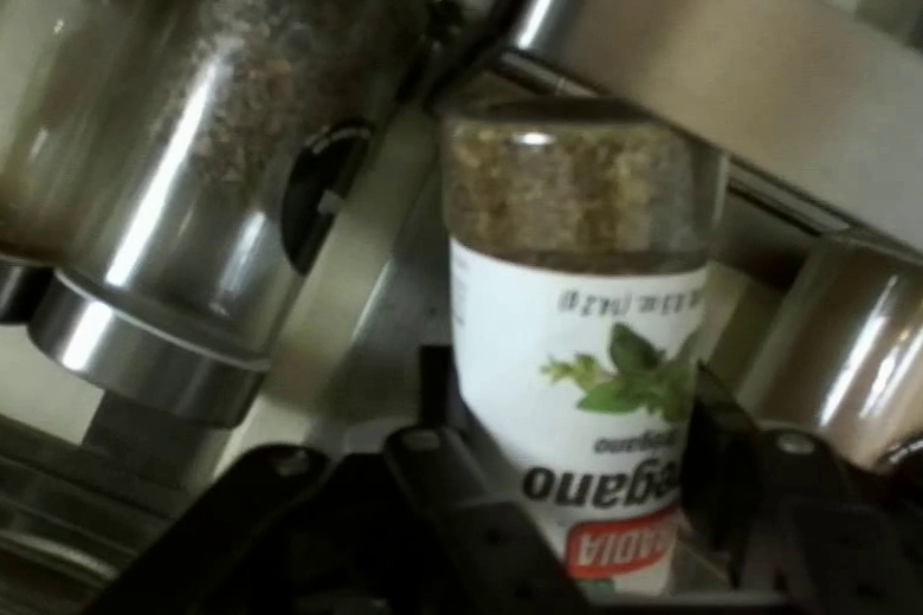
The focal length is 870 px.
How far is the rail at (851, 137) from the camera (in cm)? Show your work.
Physical size ≈ 2.4 cm
Endpoints: (820, 203), (896, 42)
Apparent size = √((896 - 820)² + (203 - 42)²) = 178 px
Distance from the camera = focal length × physical size / apparent size = 870 × 2.4 / 178 = 11.7 cm
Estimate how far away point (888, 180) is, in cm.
12.3
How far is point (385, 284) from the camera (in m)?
0.20
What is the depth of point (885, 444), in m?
0.17
